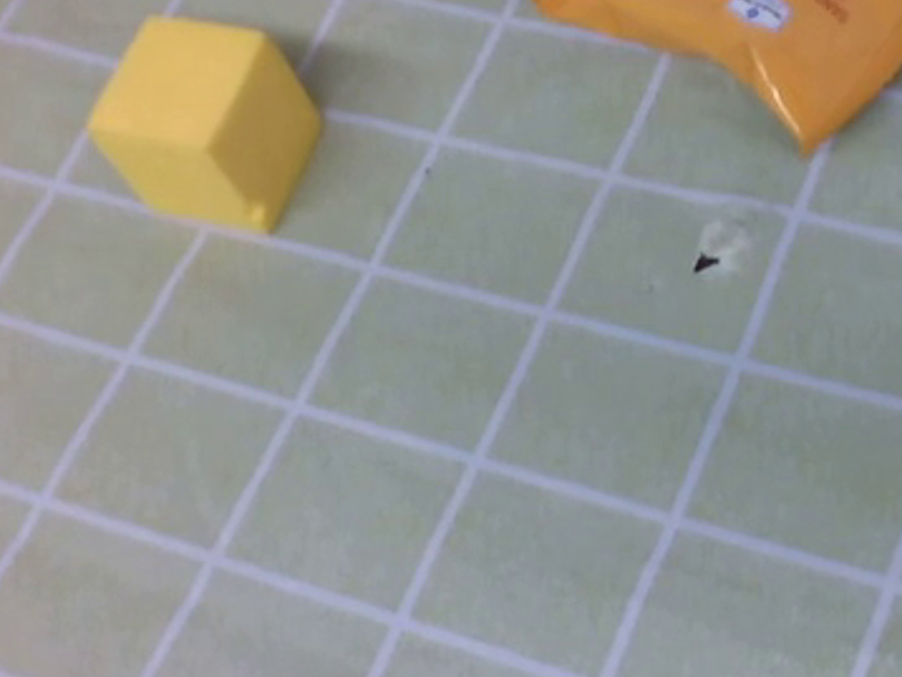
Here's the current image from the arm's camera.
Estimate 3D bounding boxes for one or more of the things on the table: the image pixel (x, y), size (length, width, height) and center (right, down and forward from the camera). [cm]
yellow cube: [207, 122]; [3.7, 3.7, 3.6]; [-5.7, -5.0, 39.3] cm

